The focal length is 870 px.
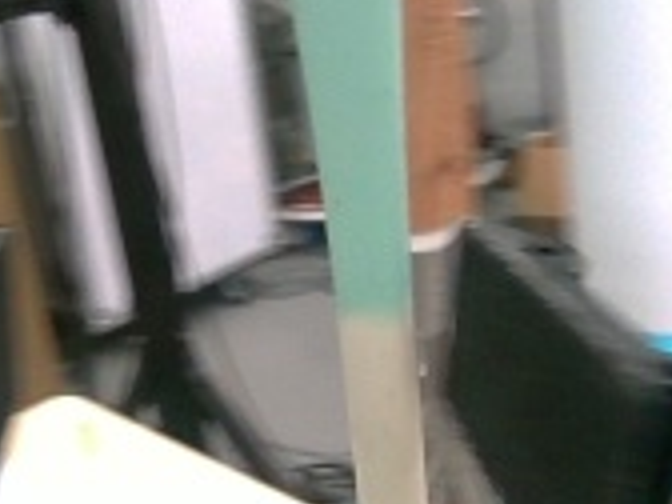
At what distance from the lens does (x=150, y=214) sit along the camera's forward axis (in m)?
1.493

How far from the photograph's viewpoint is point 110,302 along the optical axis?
7.325 feet

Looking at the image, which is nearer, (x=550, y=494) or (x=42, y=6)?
(x=550, y=494)

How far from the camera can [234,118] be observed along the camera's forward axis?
2.573m

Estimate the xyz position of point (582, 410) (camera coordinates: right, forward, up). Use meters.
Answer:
(0.021, 0.082, -0.014)

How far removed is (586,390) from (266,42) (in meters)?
2.989

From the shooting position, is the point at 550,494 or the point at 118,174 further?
the point at 118,174

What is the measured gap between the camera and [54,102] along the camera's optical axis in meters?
1.990

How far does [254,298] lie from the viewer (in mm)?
2697

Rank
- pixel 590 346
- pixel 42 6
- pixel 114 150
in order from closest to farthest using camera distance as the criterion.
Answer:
pixel 590 346, pixel 42 6, pixel 114 150

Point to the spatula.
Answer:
[366,182]

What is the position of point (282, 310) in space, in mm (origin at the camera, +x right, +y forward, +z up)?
(-167, 2587, -170)

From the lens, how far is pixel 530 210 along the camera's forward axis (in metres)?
2.691

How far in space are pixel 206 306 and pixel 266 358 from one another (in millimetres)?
390

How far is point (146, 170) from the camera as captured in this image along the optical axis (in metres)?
1.471

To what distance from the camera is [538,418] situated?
0.290ft

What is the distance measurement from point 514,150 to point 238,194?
3.554ft

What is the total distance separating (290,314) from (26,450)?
186.6 cm
